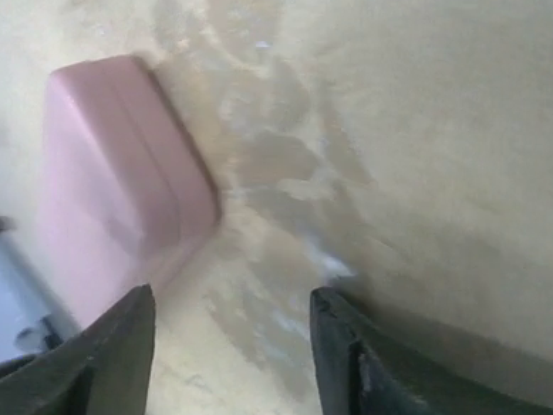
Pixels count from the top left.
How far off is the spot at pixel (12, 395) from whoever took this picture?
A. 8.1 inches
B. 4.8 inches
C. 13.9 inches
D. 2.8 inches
D.
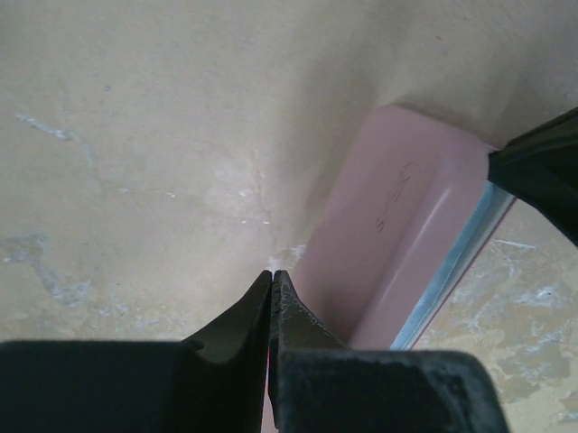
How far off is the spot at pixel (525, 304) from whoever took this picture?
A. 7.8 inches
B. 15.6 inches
A.
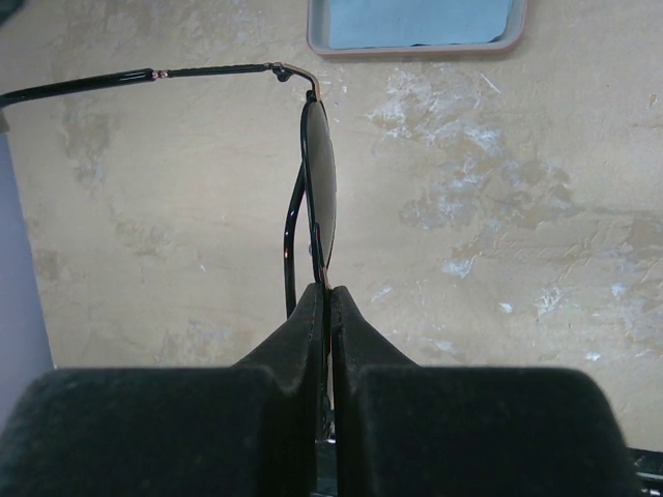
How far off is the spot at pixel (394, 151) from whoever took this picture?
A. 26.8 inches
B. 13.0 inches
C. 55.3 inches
B.
